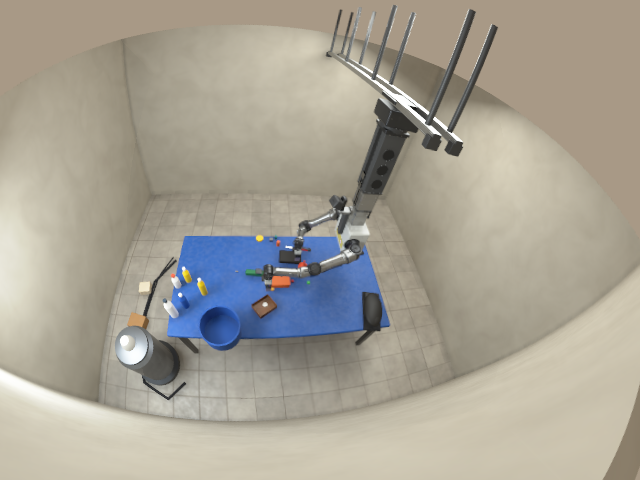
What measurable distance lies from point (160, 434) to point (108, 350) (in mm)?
2653

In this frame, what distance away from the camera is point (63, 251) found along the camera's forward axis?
56.45 inches

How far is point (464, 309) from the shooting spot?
260.6cm

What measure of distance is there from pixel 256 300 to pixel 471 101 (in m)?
3.315

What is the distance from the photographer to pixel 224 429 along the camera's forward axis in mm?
849

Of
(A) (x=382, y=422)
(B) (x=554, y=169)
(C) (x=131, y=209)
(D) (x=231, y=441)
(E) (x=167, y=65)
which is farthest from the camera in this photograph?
(C) (x=131, y=209)

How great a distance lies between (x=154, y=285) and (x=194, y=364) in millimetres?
1168

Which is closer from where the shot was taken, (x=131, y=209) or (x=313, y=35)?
(x=313, y=35)

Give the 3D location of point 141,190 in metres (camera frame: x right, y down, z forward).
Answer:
(-2.888, -0.801, 3.205)

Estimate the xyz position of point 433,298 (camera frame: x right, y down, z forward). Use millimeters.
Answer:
(1634, 842, 3225)

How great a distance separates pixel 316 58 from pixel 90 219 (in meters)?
3.311

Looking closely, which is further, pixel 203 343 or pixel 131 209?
pixel 131 209

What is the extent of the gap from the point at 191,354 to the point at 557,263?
3.737 meters

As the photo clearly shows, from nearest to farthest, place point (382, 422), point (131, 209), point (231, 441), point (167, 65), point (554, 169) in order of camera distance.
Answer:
1. point (231, 441)
2. point (382, 422)
3. point (554, 169)
4. point (167, 65)
5. point (131, 209)

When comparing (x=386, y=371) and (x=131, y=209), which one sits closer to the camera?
(x=386, y=371)

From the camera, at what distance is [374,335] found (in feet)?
9.322

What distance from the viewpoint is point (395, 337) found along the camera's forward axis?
286.4cm

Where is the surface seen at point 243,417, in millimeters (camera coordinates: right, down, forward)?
(-772, 1790, 1953)

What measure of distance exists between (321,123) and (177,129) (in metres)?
2.110

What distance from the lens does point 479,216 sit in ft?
7.946

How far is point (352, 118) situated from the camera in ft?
10.748

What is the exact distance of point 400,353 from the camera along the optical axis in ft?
8.946

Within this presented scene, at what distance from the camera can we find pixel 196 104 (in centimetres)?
268.6
